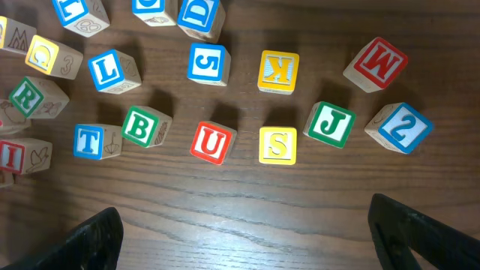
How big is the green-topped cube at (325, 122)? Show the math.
Actual span ≈ 3.3 cm
Edges: (309, 116), (350, 131)
Span in pixels = √((350 - 309)² + (131 - 116)²) = 44 px
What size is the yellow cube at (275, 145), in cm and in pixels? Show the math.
Actual span ≈ 3.0 cm
Edges: (259, 145), (296, 145)
Span in pixels = 296 - 259 = 37 px
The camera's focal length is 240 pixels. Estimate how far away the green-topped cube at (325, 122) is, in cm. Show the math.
Depth = focal length · actual span / span in pixels = 240 · 3.3 / 44 = 18.0 cm
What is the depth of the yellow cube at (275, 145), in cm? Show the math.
Depth = focal length · actual span / span in pixels = 240 · 3.0 / 37 = 19.5 cm
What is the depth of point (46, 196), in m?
0.27
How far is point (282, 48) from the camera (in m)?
0.22
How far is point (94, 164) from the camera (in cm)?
25.8
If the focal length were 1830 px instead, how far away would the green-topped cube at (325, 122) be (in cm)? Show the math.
Depth = focal length · actual span / span in pixels = 1830 · 3.3 / 44 = 137.2 cm
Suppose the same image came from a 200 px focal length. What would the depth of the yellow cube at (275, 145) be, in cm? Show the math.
Depth = focal length · actual span / span in pixels = 200 · 3.0 / 37 = 16.2 cm
